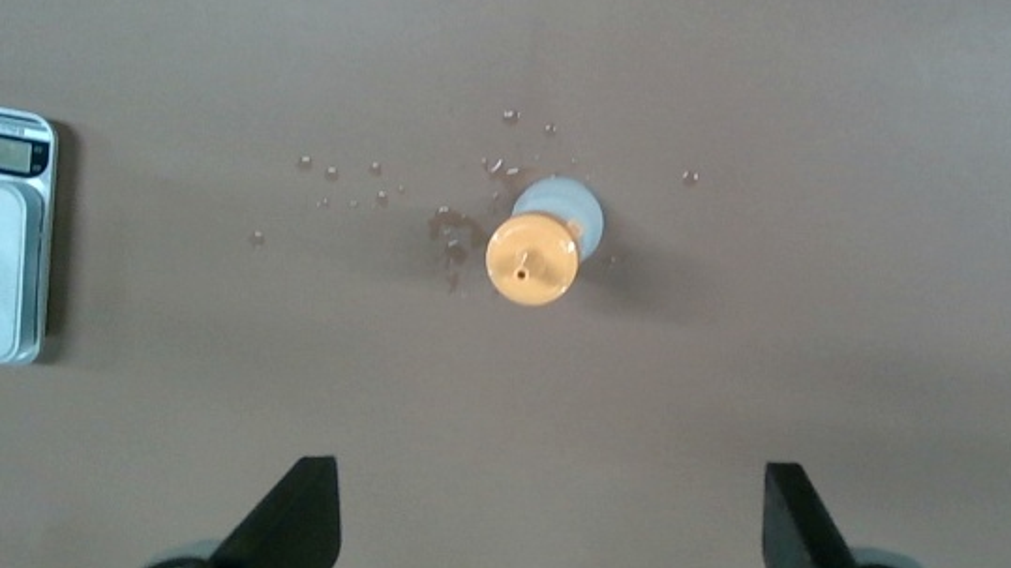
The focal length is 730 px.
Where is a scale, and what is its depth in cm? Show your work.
Position in the image: (27, 135)
Endpoints: (28, 113), (28, 362)
Apparent size = 362 − 113 = 249 px
Physical size ≈ 19.8 cm
Distance from the camera = focal length × physical size ÷ apparent size = 730 × 19.8 ÷ 249 = 58.0 cm
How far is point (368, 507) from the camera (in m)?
0.612
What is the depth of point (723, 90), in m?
0.556
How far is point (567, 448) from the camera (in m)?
0.600
